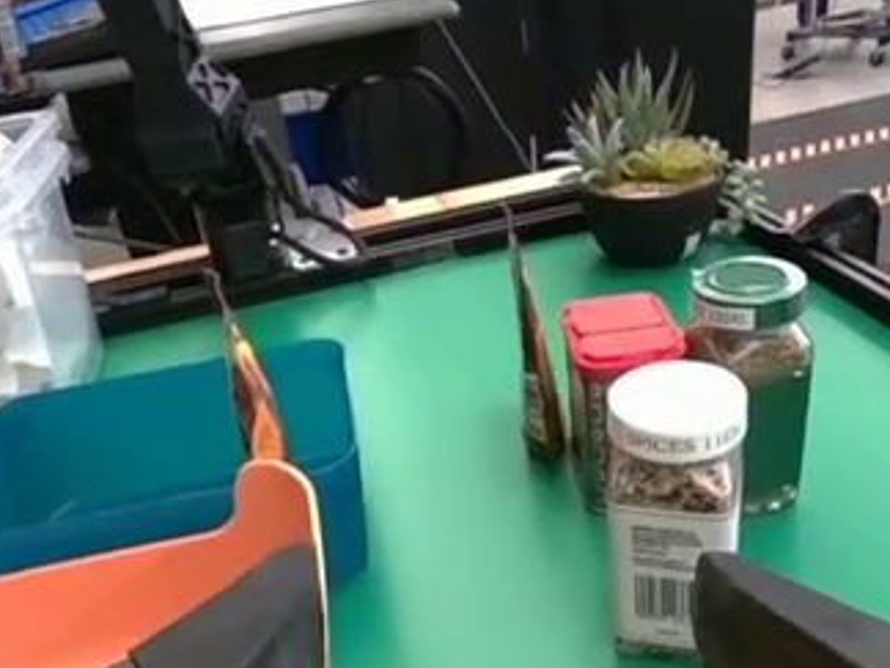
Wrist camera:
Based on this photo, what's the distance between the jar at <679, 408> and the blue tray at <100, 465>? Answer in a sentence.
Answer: The Euclidean distance from the jar at <679, 408> to the blue tray at <100, 465> measures 32.4 centimeters.
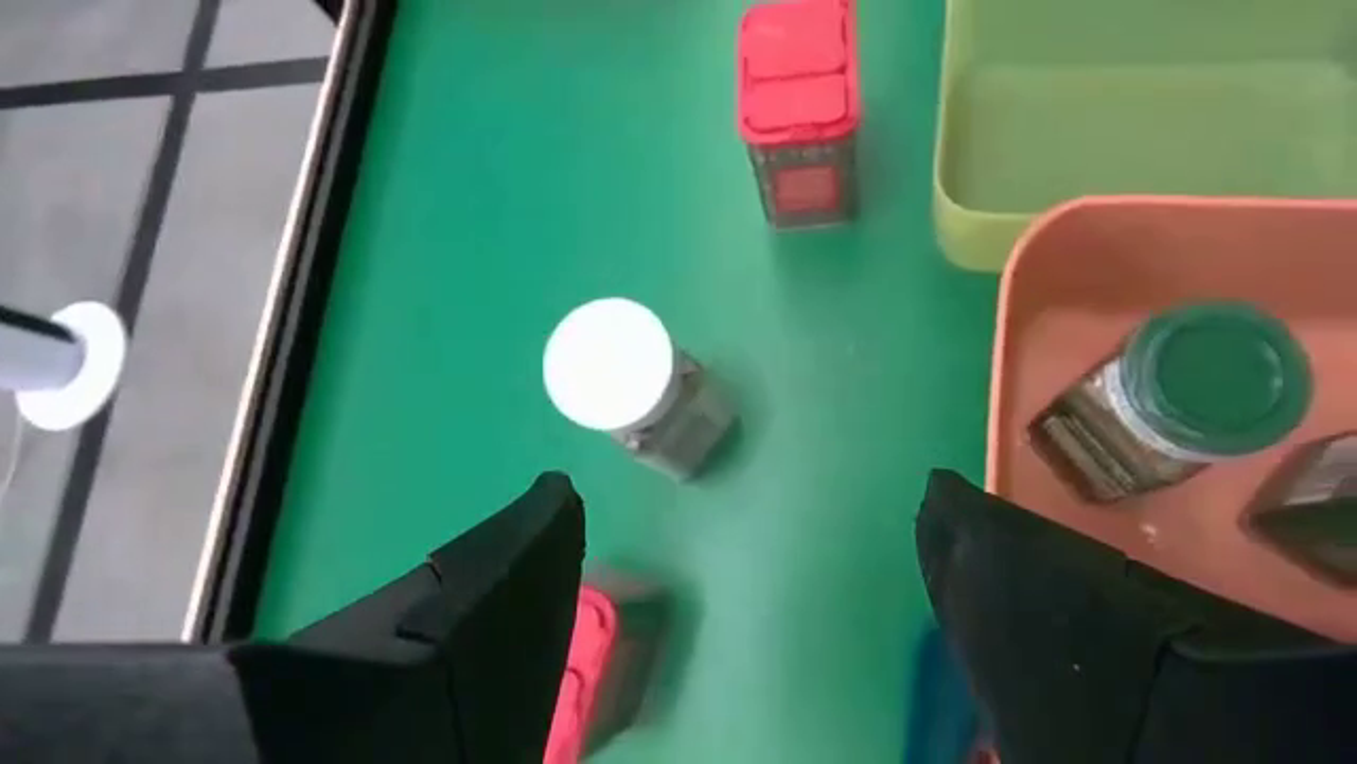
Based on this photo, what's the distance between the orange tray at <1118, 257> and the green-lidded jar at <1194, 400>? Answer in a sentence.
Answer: The Euclidean distance from the orange tray at <1118, 257> to the green-lidded jar at <1194, 400> measures 9.6 centimeters.
